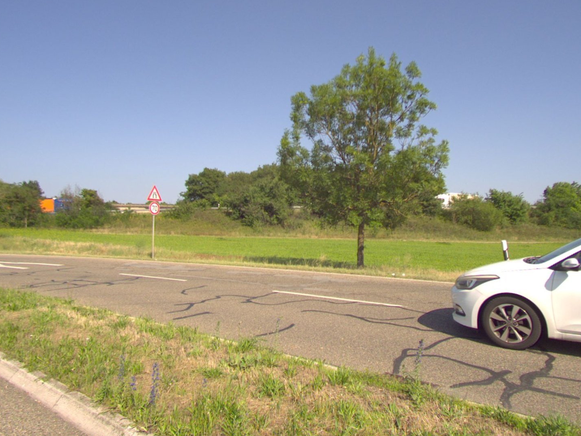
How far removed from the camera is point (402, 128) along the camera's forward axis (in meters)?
13.4

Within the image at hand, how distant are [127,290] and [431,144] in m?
10.7

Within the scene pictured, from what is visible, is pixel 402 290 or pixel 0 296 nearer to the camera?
pixel 0 296

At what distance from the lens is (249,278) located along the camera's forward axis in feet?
36.3

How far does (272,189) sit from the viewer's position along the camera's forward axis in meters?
61.6

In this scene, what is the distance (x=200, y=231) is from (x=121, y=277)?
46.1 m

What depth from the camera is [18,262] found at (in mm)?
18346

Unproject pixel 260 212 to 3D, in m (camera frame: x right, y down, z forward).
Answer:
(-4.32, -0.84, 58.72)

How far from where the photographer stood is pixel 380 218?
505 inches

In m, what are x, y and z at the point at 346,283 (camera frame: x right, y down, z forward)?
(1.37, 1.56, 9.95)

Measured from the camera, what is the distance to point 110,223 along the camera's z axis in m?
65.8

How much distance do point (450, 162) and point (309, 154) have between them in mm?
4693

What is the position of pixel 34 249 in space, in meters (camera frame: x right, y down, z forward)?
(-16.71, 2.02, 26.24)

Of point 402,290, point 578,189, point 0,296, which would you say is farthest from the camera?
point 578,189

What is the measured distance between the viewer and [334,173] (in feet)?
47.5

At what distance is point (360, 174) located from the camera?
1445cm

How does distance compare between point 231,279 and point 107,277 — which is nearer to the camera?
point 231,279

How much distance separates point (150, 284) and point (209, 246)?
2309cm

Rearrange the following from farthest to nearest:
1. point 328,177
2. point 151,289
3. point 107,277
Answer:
point 328,177 > point 107,277 > point 151,289

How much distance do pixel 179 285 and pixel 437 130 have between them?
988 cm

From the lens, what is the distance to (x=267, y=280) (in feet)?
34.8

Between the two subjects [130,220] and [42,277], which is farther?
[130,220]

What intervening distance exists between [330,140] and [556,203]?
68319mm
